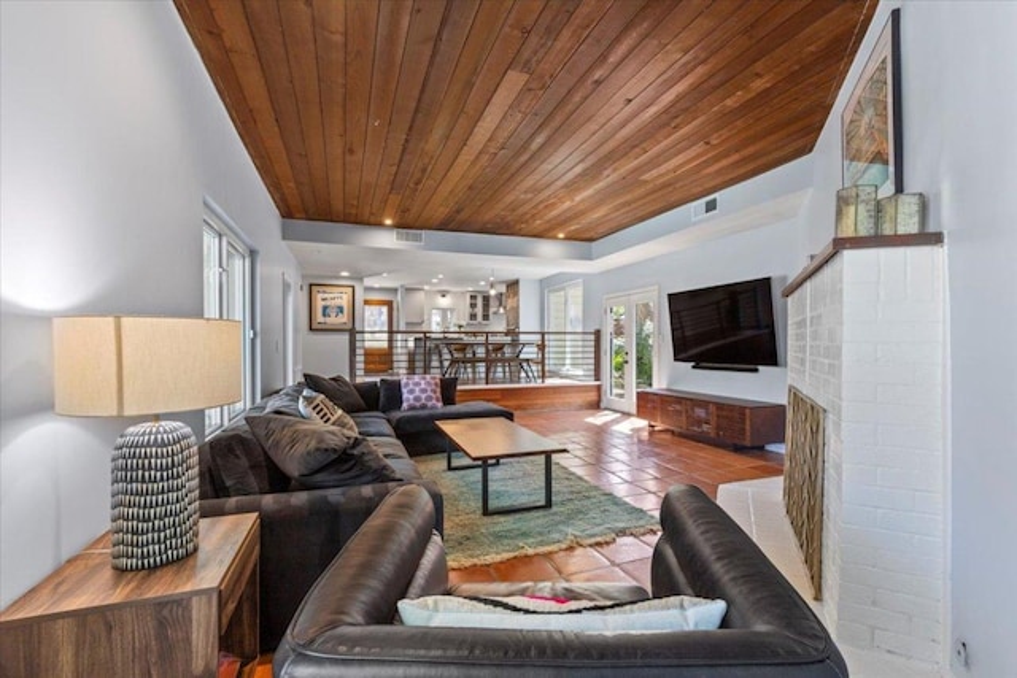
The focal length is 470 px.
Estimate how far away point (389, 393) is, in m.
5.41
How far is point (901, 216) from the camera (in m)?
1.75
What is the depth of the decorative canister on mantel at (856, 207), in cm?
186.8
